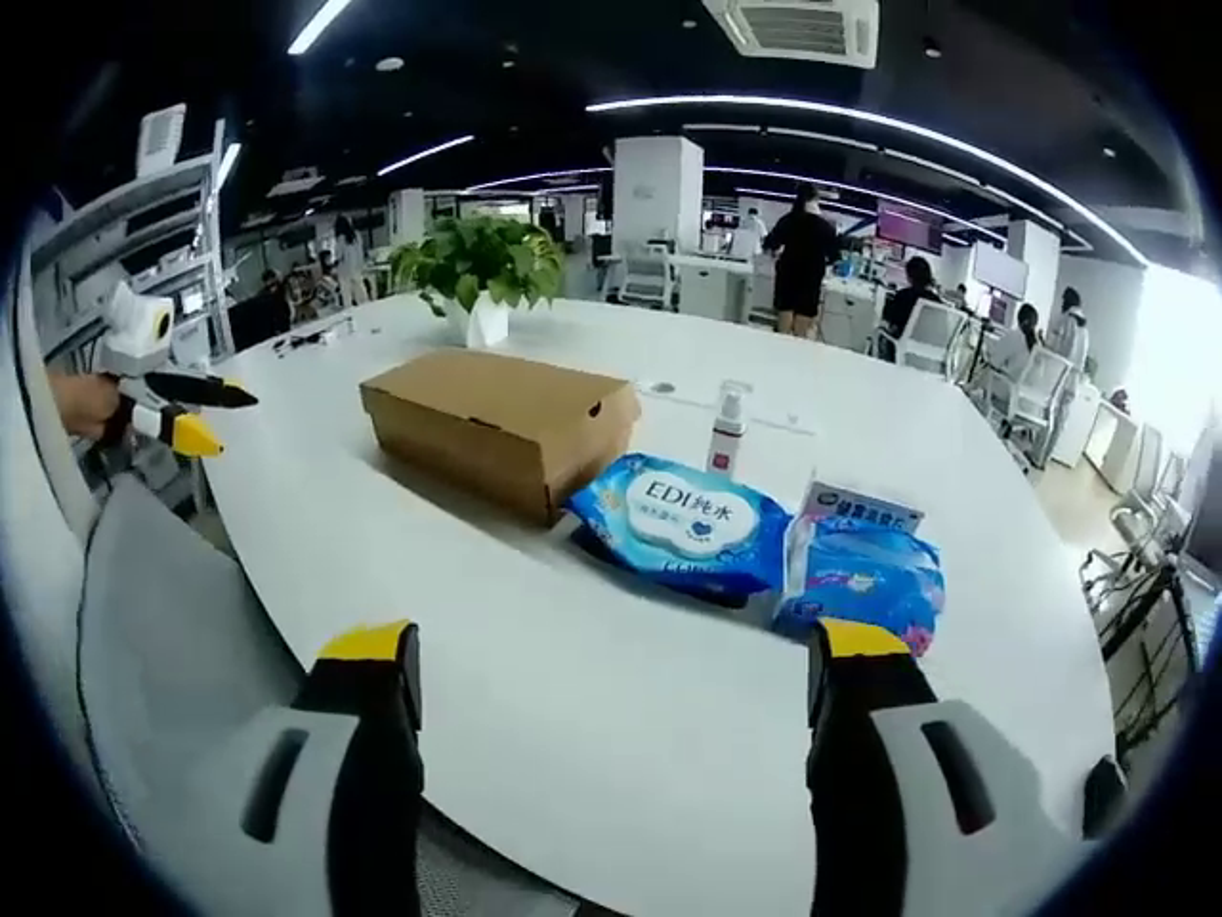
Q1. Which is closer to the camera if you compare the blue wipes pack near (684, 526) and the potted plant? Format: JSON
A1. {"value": "blue wipes pack"}

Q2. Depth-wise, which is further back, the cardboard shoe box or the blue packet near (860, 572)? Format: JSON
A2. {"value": "cardboard shoe box"}

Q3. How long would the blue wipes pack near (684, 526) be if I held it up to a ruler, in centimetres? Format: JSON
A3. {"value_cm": 17.4}

